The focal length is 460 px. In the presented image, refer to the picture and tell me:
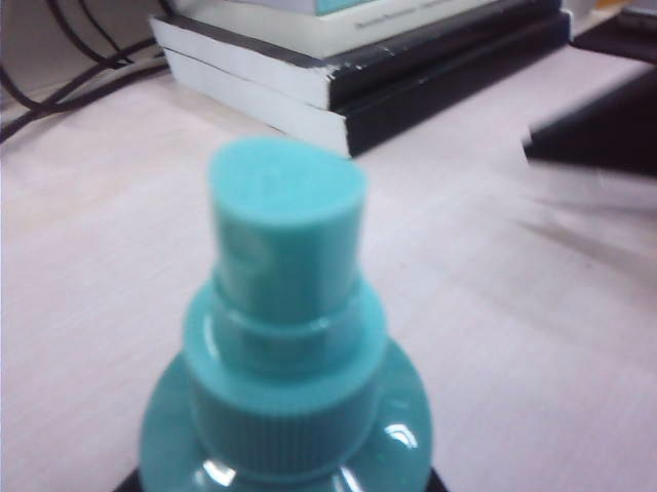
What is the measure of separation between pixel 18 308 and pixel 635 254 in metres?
0.27

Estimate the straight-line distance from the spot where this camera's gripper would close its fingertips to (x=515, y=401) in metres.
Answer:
0.09

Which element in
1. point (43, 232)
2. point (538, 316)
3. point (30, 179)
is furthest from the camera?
point (30, 179)

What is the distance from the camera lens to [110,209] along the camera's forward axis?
256 mm

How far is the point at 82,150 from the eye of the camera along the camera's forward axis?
1.029ft

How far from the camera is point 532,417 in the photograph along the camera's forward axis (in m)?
0.15

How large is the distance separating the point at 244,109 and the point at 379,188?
0.14 metres

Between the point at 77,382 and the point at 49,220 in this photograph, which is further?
the point at 49,220

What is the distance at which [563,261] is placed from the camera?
20.5cm

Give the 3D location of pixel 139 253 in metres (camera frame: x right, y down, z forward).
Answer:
(-0.095, 0.003, 0.224)

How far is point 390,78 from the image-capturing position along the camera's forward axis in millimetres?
299

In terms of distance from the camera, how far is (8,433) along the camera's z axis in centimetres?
15.3

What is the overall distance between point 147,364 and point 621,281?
0.629ft

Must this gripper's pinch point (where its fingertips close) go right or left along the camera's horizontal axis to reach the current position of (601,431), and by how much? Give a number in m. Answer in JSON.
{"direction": "right", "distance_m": 0.091}

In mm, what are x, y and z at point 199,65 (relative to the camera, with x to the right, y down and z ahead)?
(-107, -142, 365)

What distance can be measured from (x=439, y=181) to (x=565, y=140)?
7.2 centimetres

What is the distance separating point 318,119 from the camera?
0.939ft

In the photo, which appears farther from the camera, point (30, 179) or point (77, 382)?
point (30, 179)

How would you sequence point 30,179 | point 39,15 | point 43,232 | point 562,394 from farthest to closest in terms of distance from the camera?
point 39,15
point 30,179
point 43,232
point 562,394

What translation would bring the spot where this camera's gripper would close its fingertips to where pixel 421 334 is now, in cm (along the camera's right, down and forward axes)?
(4.1, -0.5, 8.3)

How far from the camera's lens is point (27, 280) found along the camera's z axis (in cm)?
21.3

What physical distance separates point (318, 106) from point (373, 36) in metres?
0.07

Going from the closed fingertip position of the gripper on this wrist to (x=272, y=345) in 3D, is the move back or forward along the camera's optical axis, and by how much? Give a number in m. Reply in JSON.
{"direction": "back", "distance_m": 0.024}

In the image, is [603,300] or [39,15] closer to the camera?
[603,300]

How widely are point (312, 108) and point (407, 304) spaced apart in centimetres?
15.1

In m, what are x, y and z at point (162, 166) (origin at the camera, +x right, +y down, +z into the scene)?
(-0.109, -0.050, 0.292)

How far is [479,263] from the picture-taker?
0.21m
